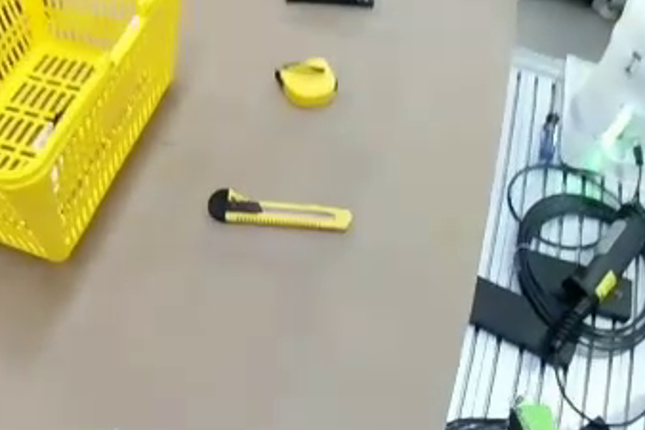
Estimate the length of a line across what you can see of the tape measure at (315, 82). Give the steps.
Actual span: about 6.3 cm
Endpoints: (284, 91), (335, 77)
Apparent span = sqrt((335 - 284)^2 + (91 - 77)^2) = 53 px
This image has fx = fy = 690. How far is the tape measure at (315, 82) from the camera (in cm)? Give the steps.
Depth = focal length * actual span / apparent span = 690 * 6.3 / 53 = 82.0 cm
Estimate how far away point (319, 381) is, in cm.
60.7
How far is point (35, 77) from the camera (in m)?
0.795
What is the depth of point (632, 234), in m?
0.822
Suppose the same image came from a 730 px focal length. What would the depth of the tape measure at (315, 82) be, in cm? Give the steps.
Depth = focal length * actual span / apparent span = 730 * 6.3 / 53 = 86.8 cm
